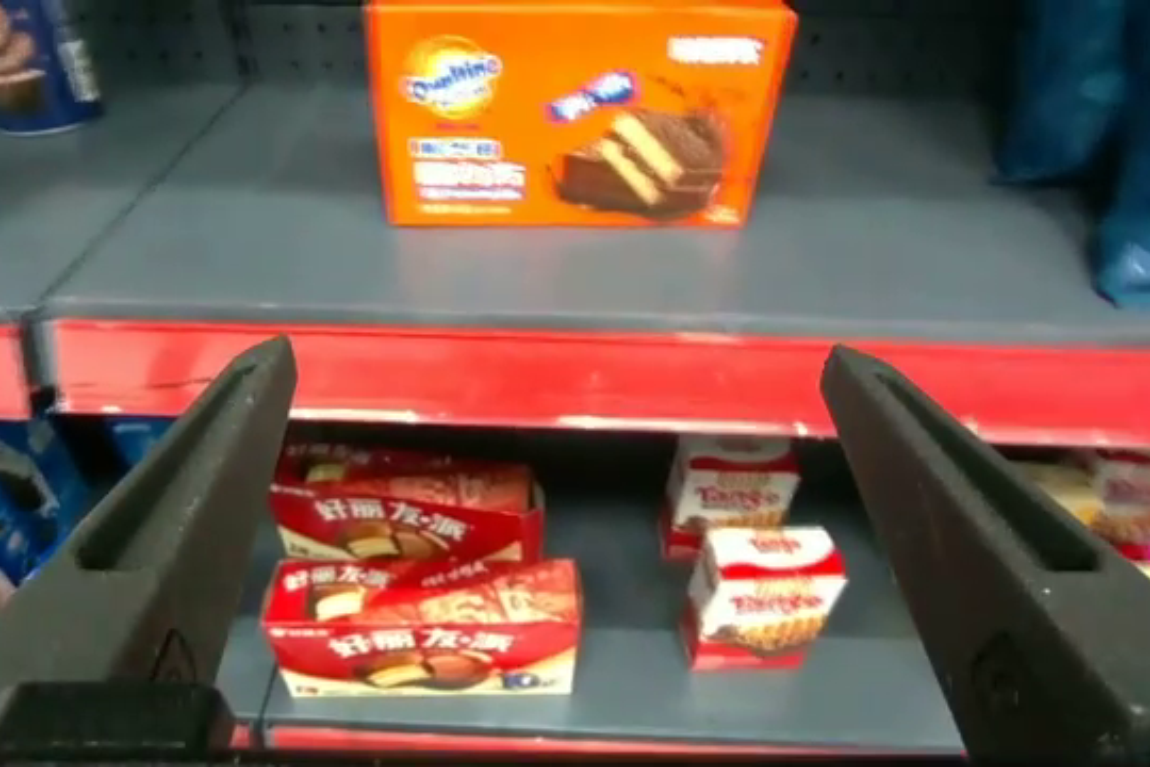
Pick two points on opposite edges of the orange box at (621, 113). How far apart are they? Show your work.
True span ≈ 17.4 cm
Endpoints: (375, 113), (771, 113)
Apparent span = 771 - 375 = 396 px
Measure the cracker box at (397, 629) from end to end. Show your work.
True span ≈ 22.6 cm
Endpoints: (265, 629), (578, 629)
Apparent span = 578 - 265 = 313 px
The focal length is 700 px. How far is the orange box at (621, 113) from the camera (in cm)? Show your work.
Depth = focal length · true span / apparent span = 700 · 17.4 / 396 = 30.8 cm
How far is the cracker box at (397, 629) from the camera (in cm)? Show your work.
Depth = focal length · true span / apparent span = 700 · 22.6 / 313 = 50.5 cm
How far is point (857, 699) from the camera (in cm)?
56.6
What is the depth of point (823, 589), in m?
0.519
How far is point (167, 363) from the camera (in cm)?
29.5
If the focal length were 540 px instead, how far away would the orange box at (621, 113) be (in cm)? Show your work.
Depth = focal length · true span / apparent span = 540 · 17.4 / 396 = 23.7 cm
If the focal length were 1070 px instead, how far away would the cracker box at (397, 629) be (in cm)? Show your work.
Depth = focal length · true span / apparent span = 1070 · 22.6 / 313 = 77.3 cm
